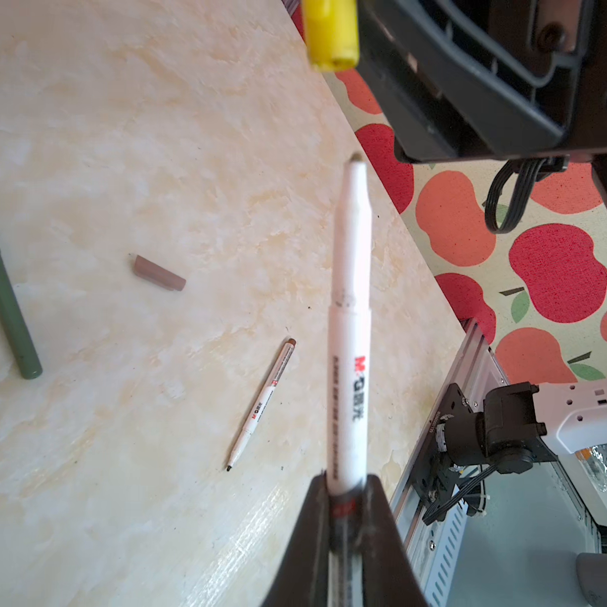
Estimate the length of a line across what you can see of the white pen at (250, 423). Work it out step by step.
Actual size: about 13.2 cm
Edge pixels: (227, 471), (293, 339)
Size in pixels = sqrt((293 - 227)^2 + (471 - 339)^2) = 148 px
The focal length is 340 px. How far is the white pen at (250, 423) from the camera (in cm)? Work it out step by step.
Distance = focal length * actual size / size in pixels = 340 * 13.2 / 148 = 30.3 cm
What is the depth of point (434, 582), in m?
0.392
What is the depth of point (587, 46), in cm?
9.1
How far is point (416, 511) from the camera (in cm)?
41.4
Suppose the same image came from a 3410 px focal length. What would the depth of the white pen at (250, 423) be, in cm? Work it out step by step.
Distance = focal length * actual size / size in pixels = 3410 * 13.2 / 148 = 304.1 cm
